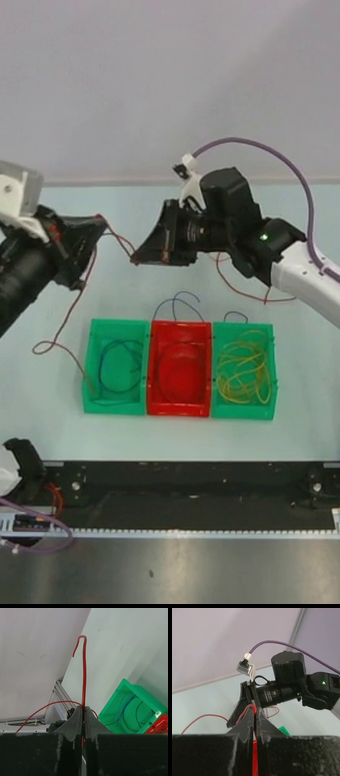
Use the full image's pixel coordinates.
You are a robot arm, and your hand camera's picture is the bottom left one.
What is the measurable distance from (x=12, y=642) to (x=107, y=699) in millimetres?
434

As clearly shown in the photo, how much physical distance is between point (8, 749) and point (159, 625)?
423 millimetres

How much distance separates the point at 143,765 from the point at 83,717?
3.14 inches

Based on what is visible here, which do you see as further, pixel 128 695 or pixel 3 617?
pixel 3 617

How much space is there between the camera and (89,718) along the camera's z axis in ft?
0.333

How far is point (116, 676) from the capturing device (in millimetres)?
449

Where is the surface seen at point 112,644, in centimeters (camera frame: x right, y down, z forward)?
(9.7, -16.4, 46.5)

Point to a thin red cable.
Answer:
[84, 671]

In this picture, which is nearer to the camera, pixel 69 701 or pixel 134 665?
pixel 134 665

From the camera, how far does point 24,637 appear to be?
550 mm

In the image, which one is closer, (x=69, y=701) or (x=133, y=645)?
(x=133, y=645)

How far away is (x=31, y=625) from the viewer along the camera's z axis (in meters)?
0.536

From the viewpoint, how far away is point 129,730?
0.404 m

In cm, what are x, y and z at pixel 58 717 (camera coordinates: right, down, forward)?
(-13.9, 13.9, 73.7)

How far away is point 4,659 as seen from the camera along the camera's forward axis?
1.852ft

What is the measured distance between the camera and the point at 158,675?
34.5cm

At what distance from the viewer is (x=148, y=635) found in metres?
0.369

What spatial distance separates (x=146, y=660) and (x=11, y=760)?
404 mm
